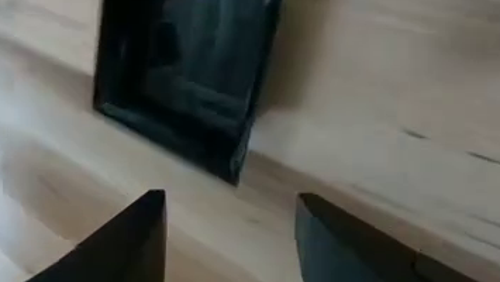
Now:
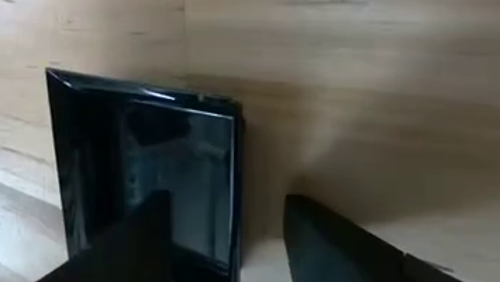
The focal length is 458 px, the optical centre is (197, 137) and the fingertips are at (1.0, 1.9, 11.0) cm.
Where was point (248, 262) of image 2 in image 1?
[257, 129]
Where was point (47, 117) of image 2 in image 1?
out of view
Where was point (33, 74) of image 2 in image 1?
out of view
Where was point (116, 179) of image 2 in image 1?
[147, 46]
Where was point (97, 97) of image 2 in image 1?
out of view
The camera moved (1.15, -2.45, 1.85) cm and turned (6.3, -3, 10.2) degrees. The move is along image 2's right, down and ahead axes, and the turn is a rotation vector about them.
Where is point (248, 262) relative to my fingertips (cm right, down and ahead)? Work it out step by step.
Match in image 1: (257, 129)
Lens distortion: small
With the camera's turn undone = (257, 129) rotated by (-6.3, 3, -10.2) degrees = (284, 167)
Disparity in y = 167 − 262 = -95 px
Pixels from centre = 167 − 137 = 30 px
Depth = (focal length × move down − pixels from centre × move ahead) / disparity = (458 × (-2.45) − 30 × 1.85) / (-95) = (-1122.1 − 55.5) / (-95) = -1177.6 / (-95) = 12.4 cm
Right of the camera = (x − centre x) × depth / focal length = (248 − 197) × 12.4 / 458 = 1.4 cm
Down from the camera = (y − centre y) × depth / focal length = (262 − 137) × 12.4 / 458 = 3.4 cm
Offset = (right, down, depth) − fingertips = (1.4, 3.4, 12.4) − (1.0, 1.9, 11.0) = (0.4, 1.5, 1.4) cm
Would the fingertips close on that exact spot? no
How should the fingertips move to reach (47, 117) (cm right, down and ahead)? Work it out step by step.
Match in image 1: out of view, so can't triangulate
Estimated depth ≈ 15.5 cm
Right of the camera = (x − centre x) × depth / focal length = (47 − 197) × 15.5 / 458 = -5.1 cm
Down from the camera = (y − centre y) × depth / focal length = (117 − 137) × 15.5 / 458 = -0.7 cm
Offset = (right, down, depth) − fingertips = (-5.1, -0.7, 15.5) − (1.0, 1.9, 11.0) = (-6.1, -2.6, 4.5) cm
Would the fingertips close on that exact spot? no
